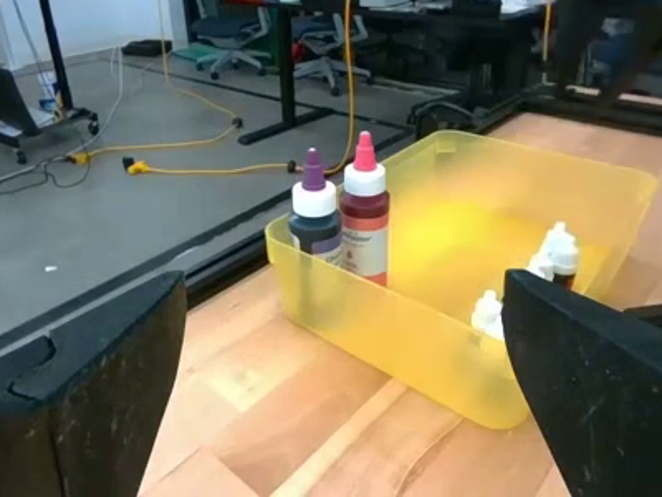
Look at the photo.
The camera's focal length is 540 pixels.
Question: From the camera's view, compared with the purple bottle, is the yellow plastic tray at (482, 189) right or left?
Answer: right

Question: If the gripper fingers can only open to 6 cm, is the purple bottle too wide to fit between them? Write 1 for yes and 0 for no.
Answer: 0

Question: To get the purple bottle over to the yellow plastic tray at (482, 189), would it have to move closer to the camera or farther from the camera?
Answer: farther

